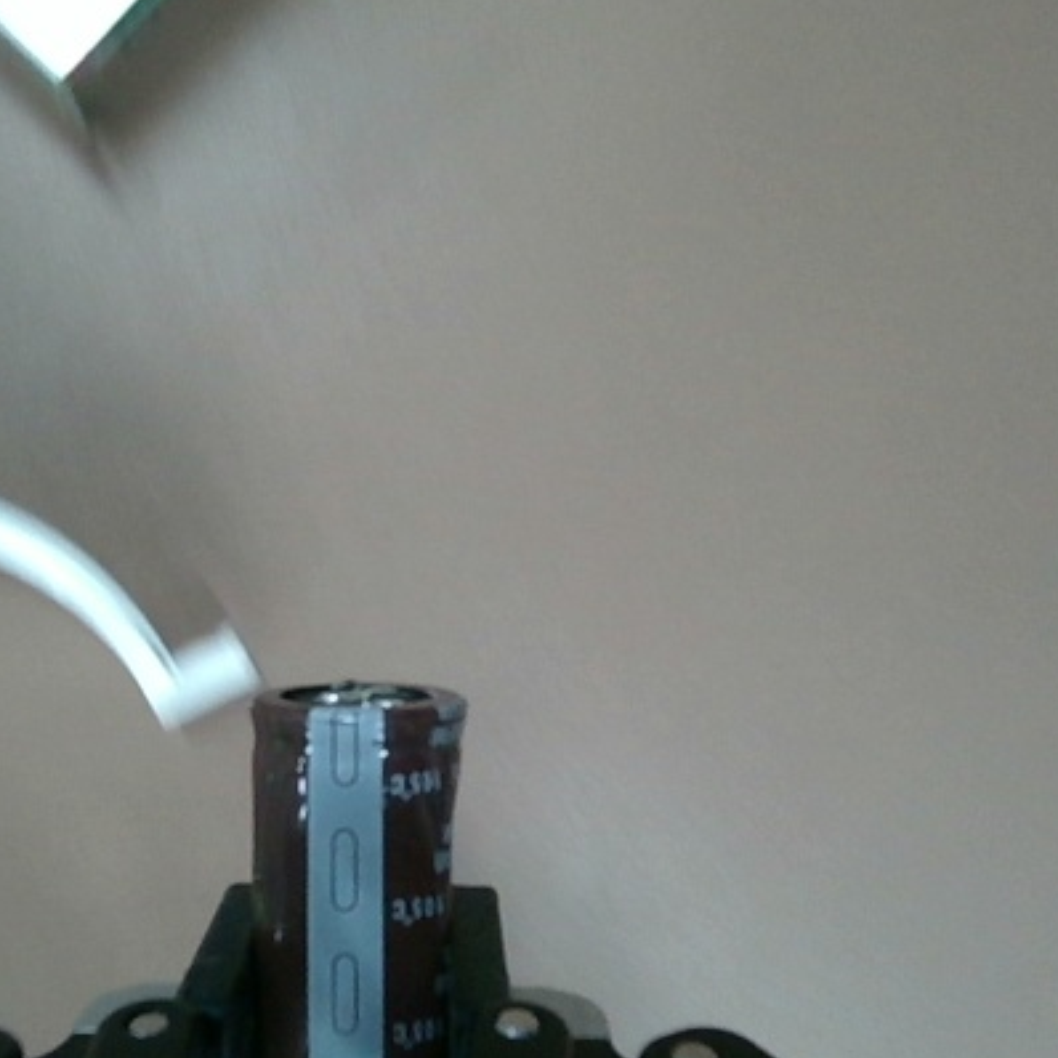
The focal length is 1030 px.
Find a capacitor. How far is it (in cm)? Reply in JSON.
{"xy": [357, 761], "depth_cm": 13.0}
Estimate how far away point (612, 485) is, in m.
0.276
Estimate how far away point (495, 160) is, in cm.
26.5
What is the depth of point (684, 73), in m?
0.268
